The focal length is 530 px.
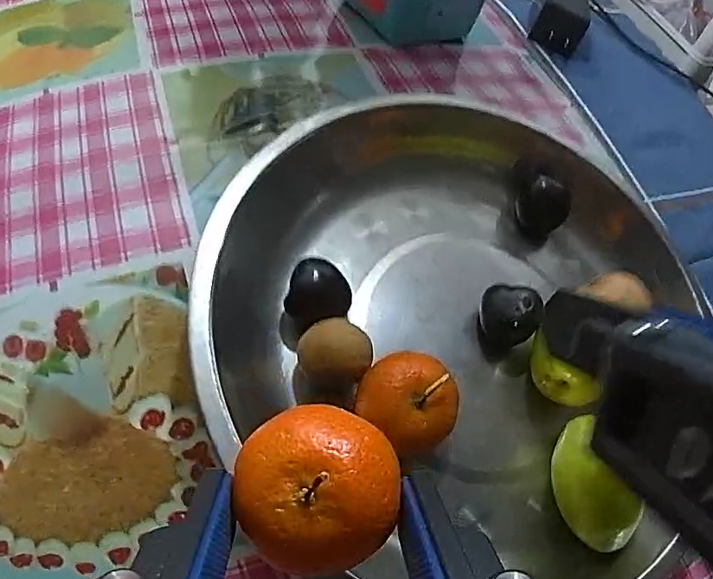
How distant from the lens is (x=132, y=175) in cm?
22.6

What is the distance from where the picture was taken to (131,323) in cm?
19.3

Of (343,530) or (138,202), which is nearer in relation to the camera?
(343,530)

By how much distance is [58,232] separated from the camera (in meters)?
0.205

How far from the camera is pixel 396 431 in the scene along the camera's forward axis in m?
0.171

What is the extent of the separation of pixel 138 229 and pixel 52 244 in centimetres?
4.0

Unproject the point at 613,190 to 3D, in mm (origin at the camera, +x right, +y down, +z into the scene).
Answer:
(132, -53, 248)

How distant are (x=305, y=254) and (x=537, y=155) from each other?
132mm

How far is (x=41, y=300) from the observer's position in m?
0.189

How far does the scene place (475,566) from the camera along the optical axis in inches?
2.98

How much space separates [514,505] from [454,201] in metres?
0.144

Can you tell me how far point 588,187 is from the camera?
253mm

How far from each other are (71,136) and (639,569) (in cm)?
31.7

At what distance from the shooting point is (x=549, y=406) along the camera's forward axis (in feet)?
0.704

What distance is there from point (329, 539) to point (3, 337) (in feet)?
0.530

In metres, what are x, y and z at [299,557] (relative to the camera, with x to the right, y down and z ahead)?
(-0.011, 0.054, 0.097)

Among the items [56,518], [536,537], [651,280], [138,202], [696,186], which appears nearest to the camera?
[56,518]

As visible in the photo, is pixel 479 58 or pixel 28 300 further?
pixel 479 58

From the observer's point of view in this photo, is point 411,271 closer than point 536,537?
No

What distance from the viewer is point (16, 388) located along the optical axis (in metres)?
0.170

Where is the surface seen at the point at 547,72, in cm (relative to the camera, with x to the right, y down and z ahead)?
(13.8, -15.7, 34.3)

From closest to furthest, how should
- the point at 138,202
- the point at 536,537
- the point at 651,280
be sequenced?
the point at 536,537 < the point at 138,202 < the point at 651,280

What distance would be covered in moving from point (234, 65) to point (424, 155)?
120mm
